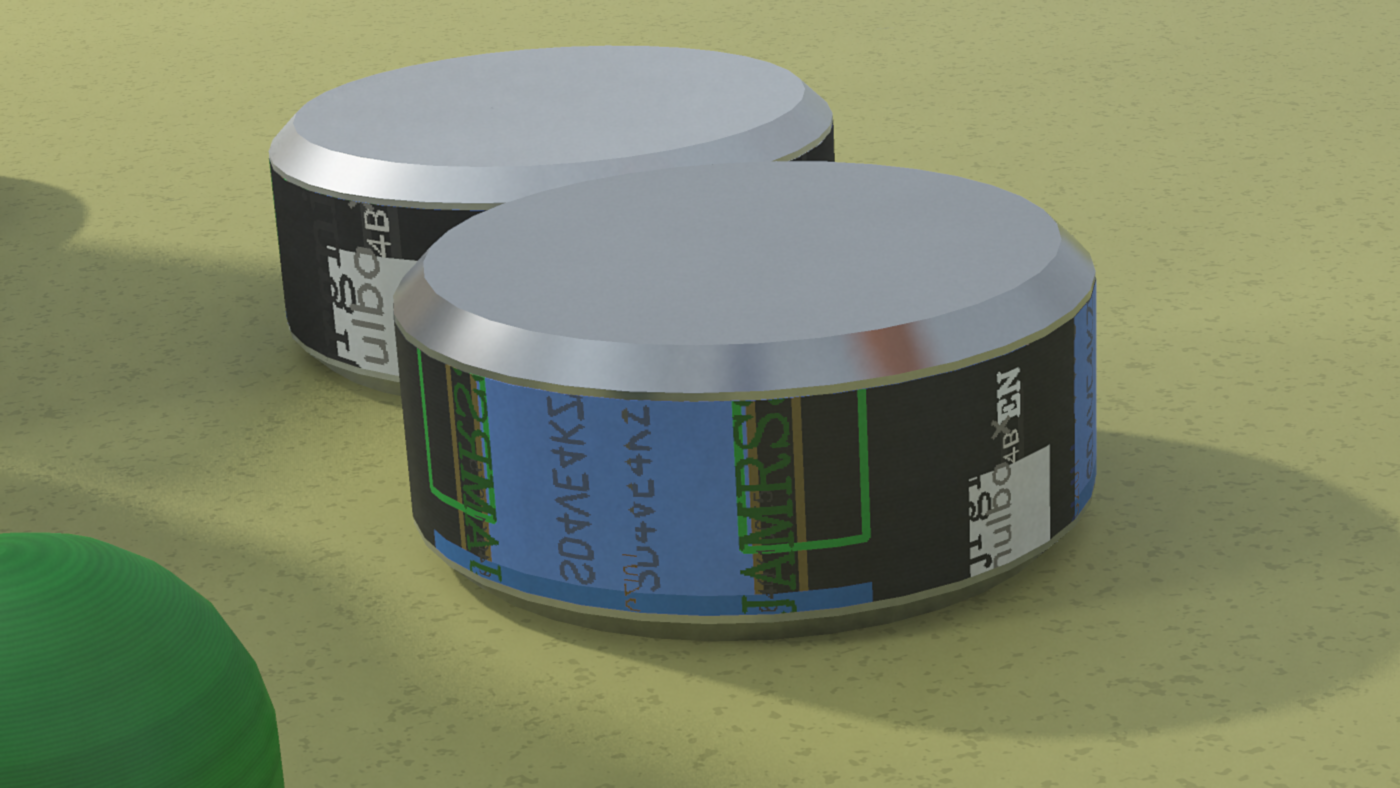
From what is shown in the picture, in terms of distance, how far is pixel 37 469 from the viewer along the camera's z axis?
1.157ft

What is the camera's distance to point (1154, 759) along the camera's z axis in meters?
0.258

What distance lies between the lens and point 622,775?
261 mm

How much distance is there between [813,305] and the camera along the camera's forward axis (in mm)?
289

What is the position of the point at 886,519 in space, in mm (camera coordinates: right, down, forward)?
(20, 14, 283)

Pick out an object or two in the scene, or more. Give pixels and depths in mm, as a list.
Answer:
- can (749,397): 275 mm

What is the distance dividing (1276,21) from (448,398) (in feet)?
1.112

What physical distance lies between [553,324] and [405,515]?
53mm

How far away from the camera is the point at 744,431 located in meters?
0.277

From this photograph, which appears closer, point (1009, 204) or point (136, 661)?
point (136, 661)

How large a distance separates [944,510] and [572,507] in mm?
41

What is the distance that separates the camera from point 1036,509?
0.295 m

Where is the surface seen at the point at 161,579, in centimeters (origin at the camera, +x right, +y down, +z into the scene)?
(-4.5, 1.6, 21.7)

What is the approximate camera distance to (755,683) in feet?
0.916

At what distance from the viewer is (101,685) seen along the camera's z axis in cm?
20.4

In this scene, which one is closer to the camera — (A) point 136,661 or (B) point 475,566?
(A) point 136,661

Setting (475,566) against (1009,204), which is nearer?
(475,566)

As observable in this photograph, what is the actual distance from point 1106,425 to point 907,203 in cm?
4.5
